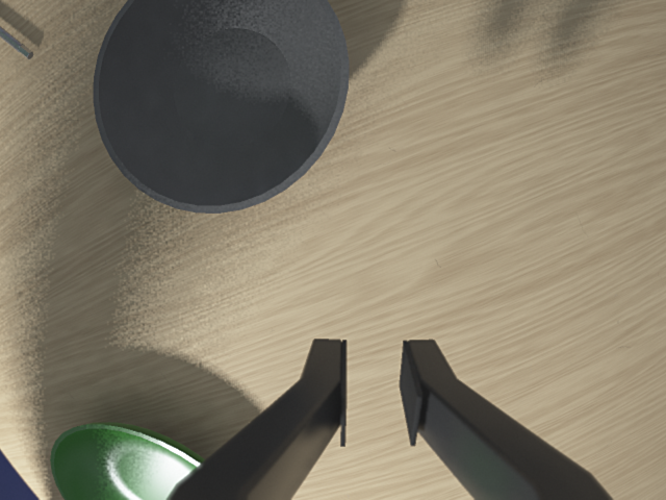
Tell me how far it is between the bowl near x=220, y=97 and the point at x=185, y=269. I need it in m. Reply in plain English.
Roughly 0.086 metres.
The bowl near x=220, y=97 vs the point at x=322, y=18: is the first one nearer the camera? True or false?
false
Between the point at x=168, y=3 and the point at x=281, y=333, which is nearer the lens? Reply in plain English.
Looks like the point at x=168, y=3.
